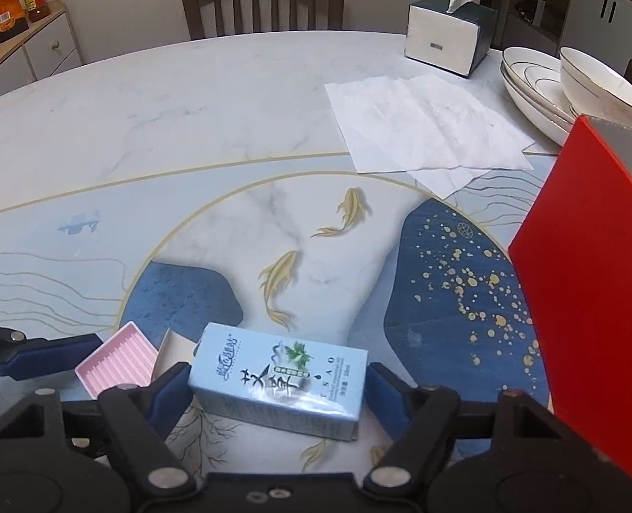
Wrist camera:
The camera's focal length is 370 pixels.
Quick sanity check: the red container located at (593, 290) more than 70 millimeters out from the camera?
yes
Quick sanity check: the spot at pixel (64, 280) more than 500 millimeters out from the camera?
no
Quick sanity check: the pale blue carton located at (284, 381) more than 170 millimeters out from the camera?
no
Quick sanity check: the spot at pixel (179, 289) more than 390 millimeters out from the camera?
no
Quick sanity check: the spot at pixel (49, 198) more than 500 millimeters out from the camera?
no
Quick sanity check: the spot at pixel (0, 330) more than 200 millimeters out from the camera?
no
